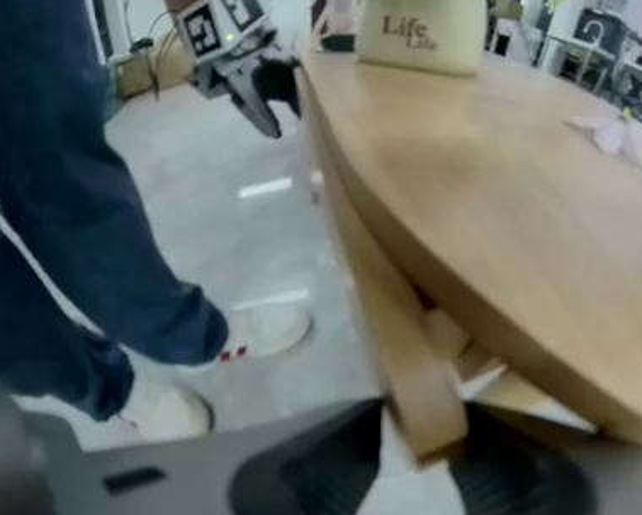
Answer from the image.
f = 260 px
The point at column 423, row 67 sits 19 centimeters from the camera.
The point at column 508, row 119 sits 12 centimeters from the camera.
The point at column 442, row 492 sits 29 centimeters from the camera.
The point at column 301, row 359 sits 52 centimeters from the camera.
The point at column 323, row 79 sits 18 centimeters from the camera.
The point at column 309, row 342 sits 54 centimeters from the camera.
